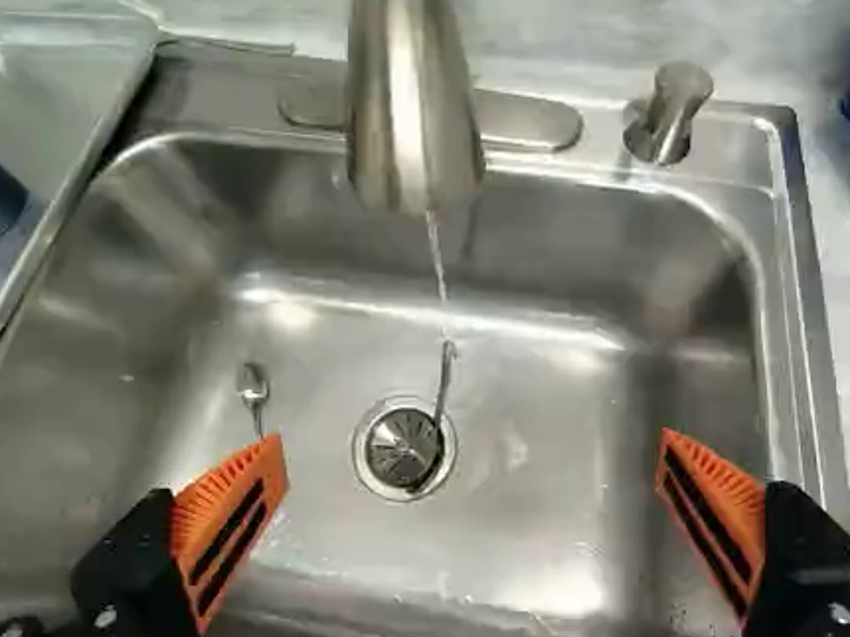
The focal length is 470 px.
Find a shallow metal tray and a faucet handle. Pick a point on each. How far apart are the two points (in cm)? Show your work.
Shallow metal tray: pixel (38, 88), depth ≈ 43.1 cm
Faucet handle: pixel (657, 137), depth ≈ 37.5 cm
Offset across the image ≈ 55.3 cm
Depth offset = 43.1 - 37.5 = 5.6 cm
Straight-line distance = sqrt(offset across the image^2 + depth offset^2) = sqrt(55.3^2 + 5.6^2) = 55.6 cm
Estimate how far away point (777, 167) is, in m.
0.380
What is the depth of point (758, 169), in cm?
38.0
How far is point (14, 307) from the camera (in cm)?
33.8
